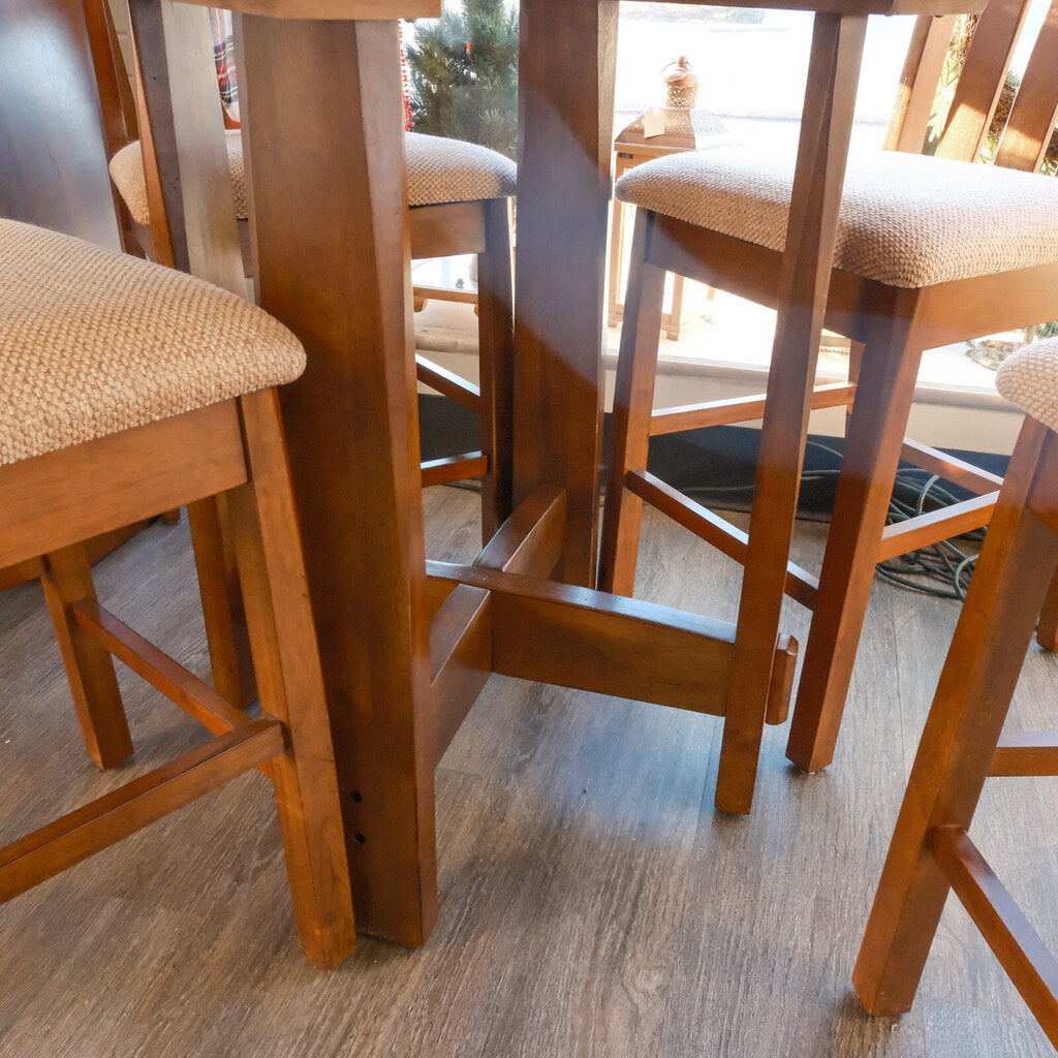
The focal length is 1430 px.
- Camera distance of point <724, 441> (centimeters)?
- Its depth is about 240 centimeters.
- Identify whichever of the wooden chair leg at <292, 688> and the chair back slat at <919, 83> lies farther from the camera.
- Farther: the chair back slat
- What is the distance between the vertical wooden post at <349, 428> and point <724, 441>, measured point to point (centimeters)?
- Around 122 centimeters.
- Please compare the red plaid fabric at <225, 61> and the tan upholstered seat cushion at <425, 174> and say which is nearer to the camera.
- Closer: the tan upholstered seat cushion
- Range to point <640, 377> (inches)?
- I'd say 69 inches.
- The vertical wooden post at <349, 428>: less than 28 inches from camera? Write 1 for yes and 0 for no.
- 0
